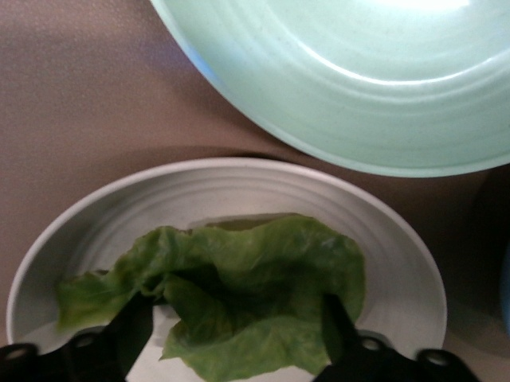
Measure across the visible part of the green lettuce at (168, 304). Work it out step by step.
Actual size ≈ 14.1 cm
Edge pixels: (60, 313), (364, 289)
Size in the image = √((364 - 60)² + (313 - 289)²) = 305 px
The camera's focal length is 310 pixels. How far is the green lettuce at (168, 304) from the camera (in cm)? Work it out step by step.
Depth = focal length · actual size / size in the image = 310 · 14.1 / 305 = 14.3 cm
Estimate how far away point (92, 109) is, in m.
0.119
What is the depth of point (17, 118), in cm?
11.9
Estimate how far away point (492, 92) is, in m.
0.113
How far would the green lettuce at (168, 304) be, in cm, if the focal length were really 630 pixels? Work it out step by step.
Depth = focal length · actual size / size in the image = 630 · 14.1 / 305 = 29.1 cm
